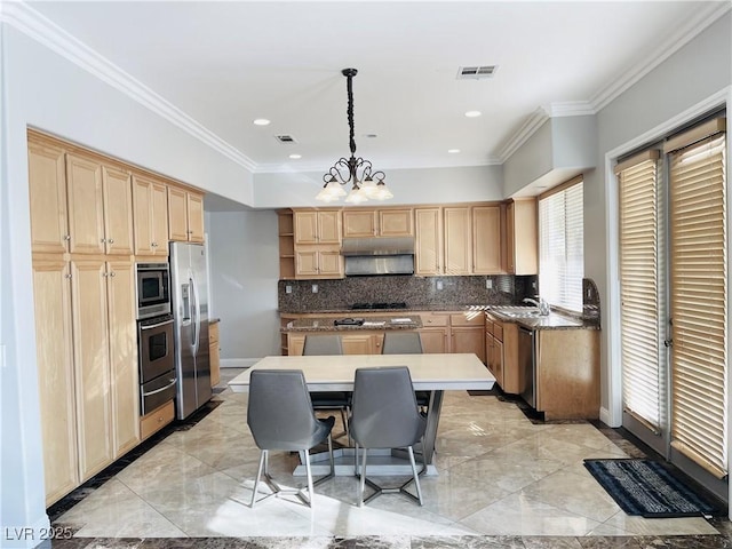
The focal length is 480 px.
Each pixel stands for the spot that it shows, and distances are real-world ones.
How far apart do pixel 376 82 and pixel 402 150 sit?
226 cm

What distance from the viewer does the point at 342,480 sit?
3270mm

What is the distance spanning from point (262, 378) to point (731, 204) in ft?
8.87

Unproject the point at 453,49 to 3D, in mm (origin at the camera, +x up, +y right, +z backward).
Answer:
(1434, 558, -3061)

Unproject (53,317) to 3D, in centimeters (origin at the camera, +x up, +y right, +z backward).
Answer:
(-25, -185, -283)

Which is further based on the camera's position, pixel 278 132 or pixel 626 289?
pixel 278 132

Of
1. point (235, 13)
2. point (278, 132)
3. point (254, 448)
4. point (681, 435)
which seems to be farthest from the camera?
point (278, 132)

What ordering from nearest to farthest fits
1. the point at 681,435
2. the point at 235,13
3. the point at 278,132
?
1. the point at 235,13
2. the point at 681,435
3. the point at 278,132

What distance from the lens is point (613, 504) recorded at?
2.81 meters

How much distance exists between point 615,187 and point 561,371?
1677mm

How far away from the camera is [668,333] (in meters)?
3.30

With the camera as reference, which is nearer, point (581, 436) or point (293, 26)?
point (293, 26)

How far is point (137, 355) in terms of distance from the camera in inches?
149

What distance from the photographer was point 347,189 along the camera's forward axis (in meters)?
6.72

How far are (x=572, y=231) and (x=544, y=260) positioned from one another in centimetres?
101

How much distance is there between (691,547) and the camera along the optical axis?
2.37 m

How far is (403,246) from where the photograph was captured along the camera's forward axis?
6.61 m

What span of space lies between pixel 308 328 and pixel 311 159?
2449 mm

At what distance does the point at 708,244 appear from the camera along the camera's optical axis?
280 centimetres

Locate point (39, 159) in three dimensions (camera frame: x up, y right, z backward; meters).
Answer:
(0.66, -1.88, -2.76)

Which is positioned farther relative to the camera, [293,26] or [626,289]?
[626,289]

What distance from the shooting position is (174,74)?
11.0 feet

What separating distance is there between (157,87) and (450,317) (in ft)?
14.2
